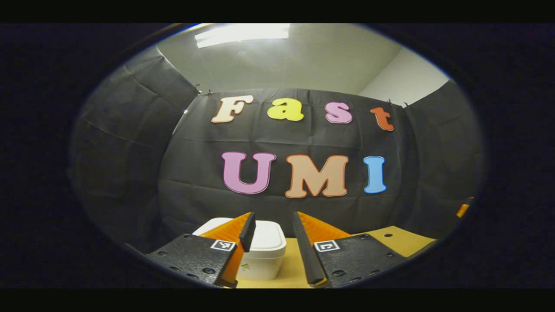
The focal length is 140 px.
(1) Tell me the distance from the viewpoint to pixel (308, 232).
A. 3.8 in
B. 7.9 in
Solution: A.
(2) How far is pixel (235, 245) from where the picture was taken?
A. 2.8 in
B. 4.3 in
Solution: A.
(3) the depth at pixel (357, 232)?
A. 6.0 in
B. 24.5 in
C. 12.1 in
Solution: B.
